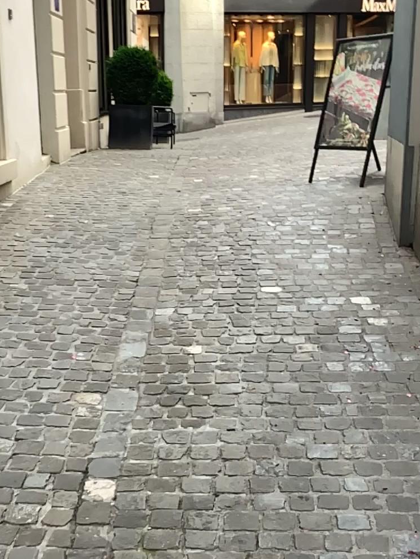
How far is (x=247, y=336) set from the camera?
13.2ft

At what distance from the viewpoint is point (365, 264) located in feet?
16.4

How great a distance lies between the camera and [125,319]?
4.28m

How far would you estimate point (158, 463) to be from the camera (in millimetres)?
2969

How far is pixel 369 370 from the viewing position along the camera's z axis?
3.63 metres

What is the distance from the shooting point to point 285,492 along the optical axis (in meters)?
2.77

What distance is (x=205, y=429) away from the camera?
319 cm

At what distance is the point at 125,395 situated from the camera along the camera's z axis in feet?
11.4
